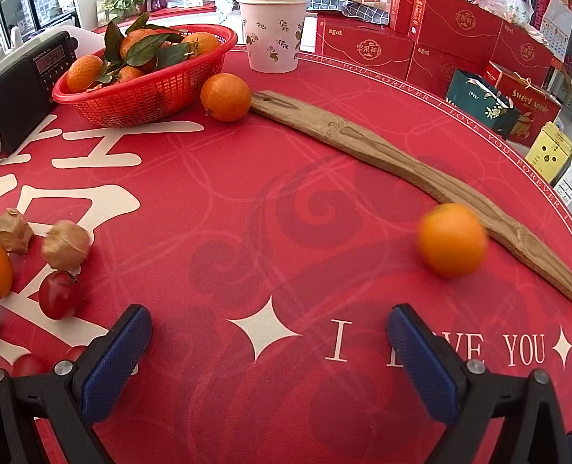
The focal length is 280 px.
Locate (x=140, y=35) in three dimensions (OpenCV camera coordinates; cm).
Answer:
(-10.6, -14.8, 15.0)

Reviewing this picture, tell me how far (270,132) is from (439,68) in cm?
123.5

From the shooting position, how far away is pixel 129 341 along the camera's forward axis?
8.5 cm

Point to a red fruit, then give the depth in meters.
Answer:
(60, 295), 0.092 meters

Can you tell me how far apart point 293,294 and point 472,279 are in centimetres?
10.0

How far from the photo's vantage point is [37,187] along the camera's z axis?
15.3cm

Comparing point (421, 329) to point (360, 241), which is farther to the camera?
point (360, 241)

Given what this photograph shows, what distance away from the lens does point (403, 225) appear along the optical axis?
0.147 meters

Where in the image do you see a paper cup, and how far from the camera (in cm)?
[272,32], 21.0 cm

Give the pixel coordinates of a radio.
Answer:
[25, 91]

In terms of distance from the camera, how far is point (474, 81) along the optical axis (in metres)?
0.810

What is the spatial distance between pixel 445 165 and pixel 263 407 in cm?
19.5

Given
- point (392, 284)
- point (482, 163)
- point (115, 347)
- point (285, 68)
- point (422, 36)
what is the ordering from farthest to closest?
1. point (422, 36)
2. point (285, 68)
3. point (482, 163)
4. point (392, 284)
5. point (115, 347)

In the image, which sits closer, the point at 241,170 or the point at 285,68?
the point at 241,170

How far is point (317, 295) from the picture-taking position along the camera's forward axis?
0.122 meters

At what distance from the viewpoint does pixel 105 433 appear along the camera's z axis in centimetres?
7.6

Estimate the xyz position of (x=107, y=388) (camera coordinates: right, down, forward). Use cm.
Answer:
(-5.5, 5.0, 6.4)

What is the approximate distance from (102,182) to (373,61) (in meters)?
1.237

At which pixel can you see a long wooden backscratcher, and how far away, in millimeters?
(434, 187), 155 millimeters

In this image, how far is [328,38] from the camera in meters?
0.980

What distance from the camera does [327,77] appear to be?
25.2cm
